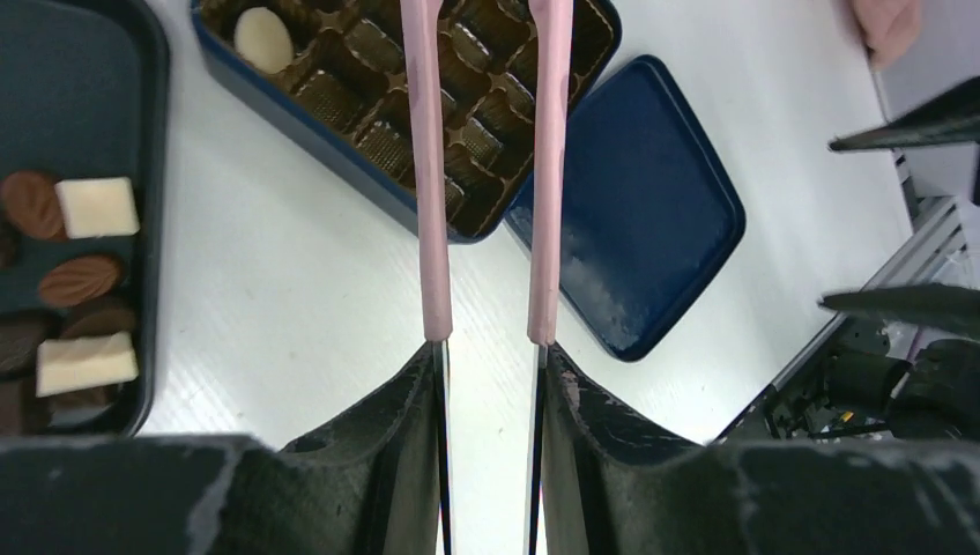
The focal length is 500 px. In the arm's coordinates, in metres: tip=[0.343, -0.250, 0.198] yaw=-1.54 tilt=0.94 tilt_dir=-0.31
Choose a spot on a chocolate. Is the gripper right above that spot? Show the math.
Chocolate: pixel (87, 276)
Spot straight below the gripper: (374, 304)
Offset right in the image: about -0.141 m
Offset up in the image: about 0.019 m
Image right, in the arm's axes = (cos(yaw), sin(yaw)) = (cos(-1.54), sin(-1.54)) = (0.031, -1.000)
Image up, in the arm's axes = (-sin(yaw), cos(yaw)) = (1.000, 0.031)
Move = offset right * image right + offset up * image up = -0.141 * (0.031, -1.000) + 0.019 * (1.000, 0.031) = (0.015, 0.142) m
Goal = tip + move = (0.343, -0.250) + (0.015, 0.142) = (0.358, -0.108) m
Distance to move = sqrt(0.015^2 + 0.142^2) = 0.143 m
Lined up (within 0.02 m)? 0.143 >= 0.02, so no
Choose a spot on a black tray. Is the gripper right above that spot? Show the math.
Black tray: pixel (83, 46)
Spot straight below the gripper: (374, 304)
Offset right in the image: about -0.143 m
Offset up in the image: about 0.133 m
Image right, in the arm's axes = (cos(yaw), sin(yaw)) = (cos(-1.54), sin(-1.54)) = (0.031, -1.000)
Image up, in the arm's axes = (-sin(yaw), cos(yaw)) = (1.000, 0.031)
Move = offset right * image right + offset up * image up = -0.143 * (0.031, -1.000) + 0.133 * (1.000, 0.031) = (0.129, 0.147) m
Goal = tip + move = (0.343, -0.250) + (0.129, 0.147) = (0.472, -0.103) m
Distance to move = sqrt(0.129^2 + 0.147^2) = 0.196 m
Lined up (within 0.02 m)? 0.196 >= 0.02, so no
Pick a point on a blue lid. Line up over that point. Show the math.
Blue lid: pixel (651, 207)
Spot straight below the gripper: (374, 304)
Offset right in the image: about 0.223 m
Offset up in the image: about 0.071 m
Image right, in the arm's axes = (cos(yaw), sin(yaw)) = (cos(-1.54), sin(-1.54)) = (0.031, -1.000)
Image up, in the arm's axes = (-sin(yaw), cos(yaw)) = (1.000, 0.031)
Move = offset right * image right + offset up * image up = 0.223 * (0.031, -1.000) + 0.071 * (1.000, 0.031) = (0.078, -0.221) m
Goal = tip + move = (0.343, -0.250) + (0.078, -0.221) = (0.421, -0.471) m
Distance to move = sqrt(0.078^2 + (-0.221)^2) = 0.234 m
Lined up before moving (within 0.02 m)? 0.234 >= 0.02, so no
